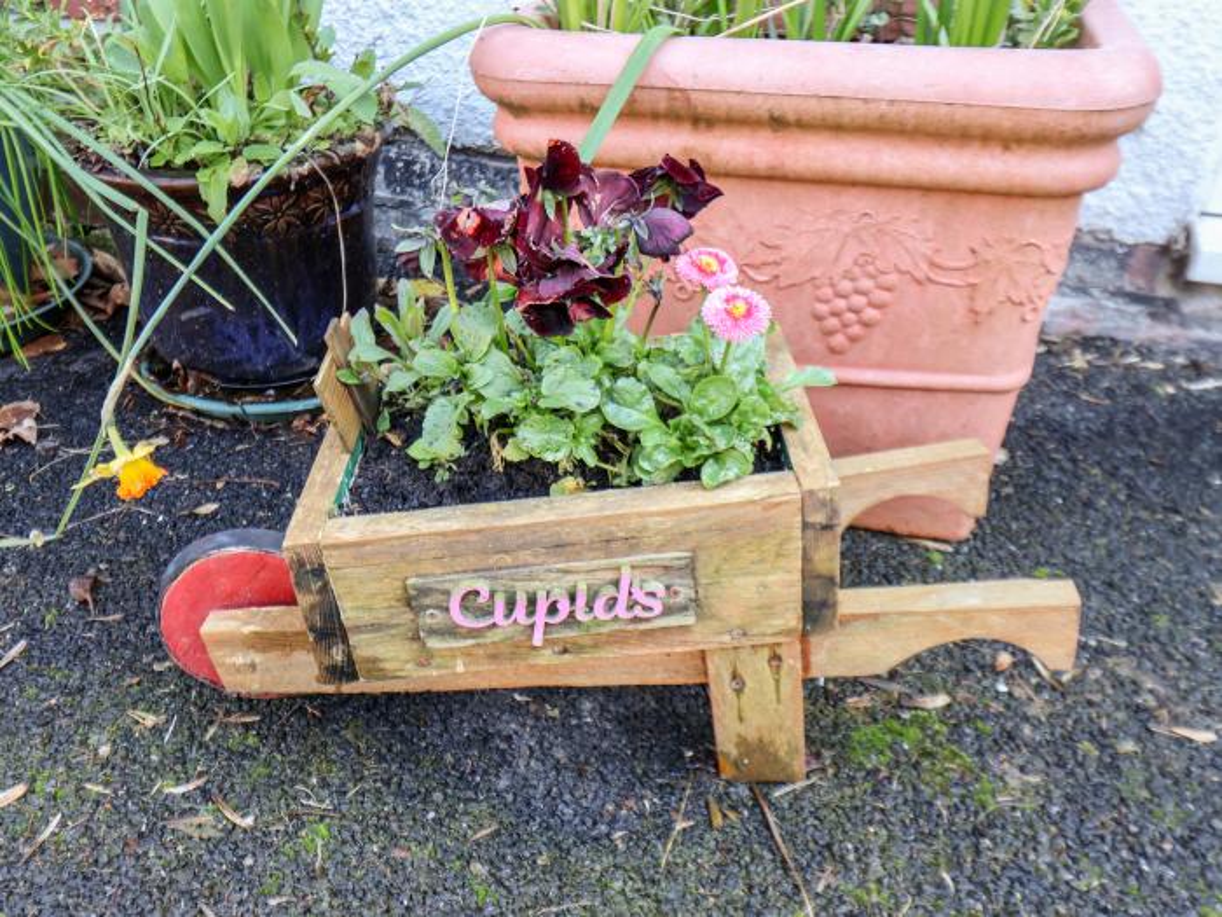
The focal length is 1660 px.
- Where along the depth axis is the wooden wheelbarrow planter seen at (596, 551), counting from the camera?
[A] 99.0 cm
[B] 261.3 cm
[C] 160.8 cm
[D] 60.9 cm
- [A]
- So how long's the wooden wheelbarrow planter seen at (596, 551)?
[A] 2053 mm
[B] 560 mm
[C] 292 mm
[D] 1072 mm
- [B]
